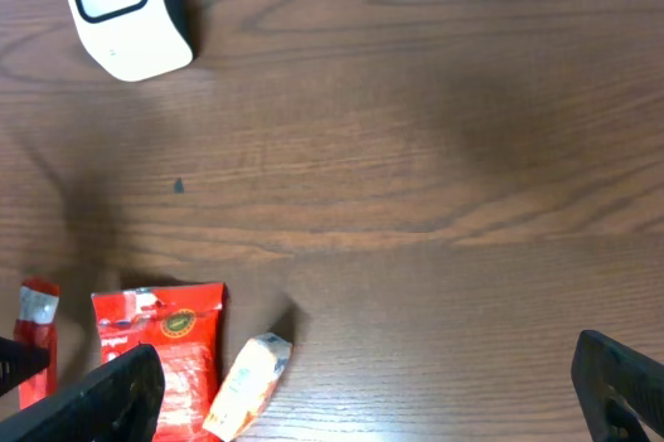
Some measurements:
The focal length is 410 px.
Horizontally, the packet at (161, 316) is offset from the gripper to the left.
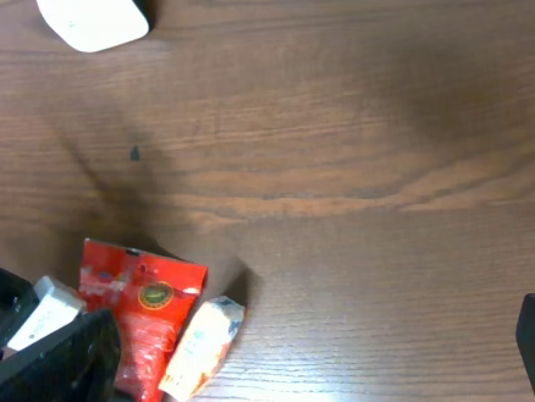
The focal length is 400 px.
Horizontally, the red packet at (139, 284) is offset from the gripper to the left.
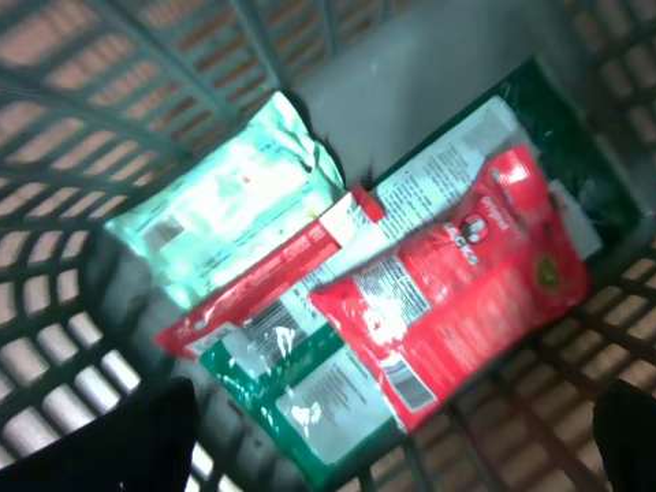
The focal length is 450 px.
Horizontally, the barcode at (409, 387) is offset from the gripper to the right.
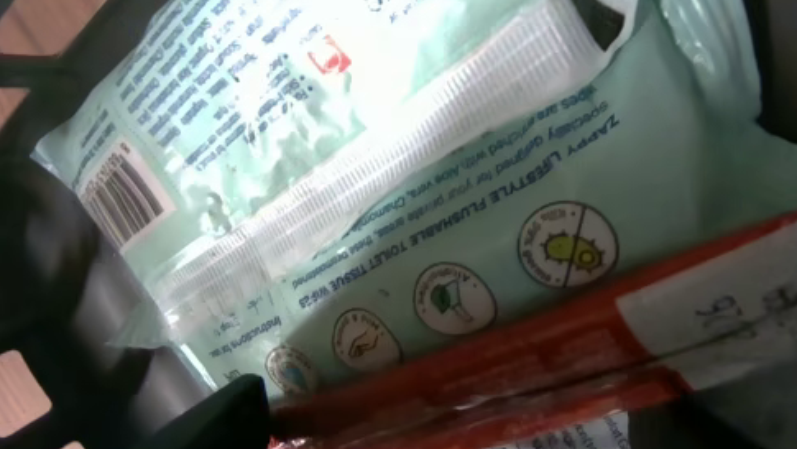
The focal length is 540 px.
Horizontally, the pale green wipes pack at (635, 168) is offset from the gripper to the right.
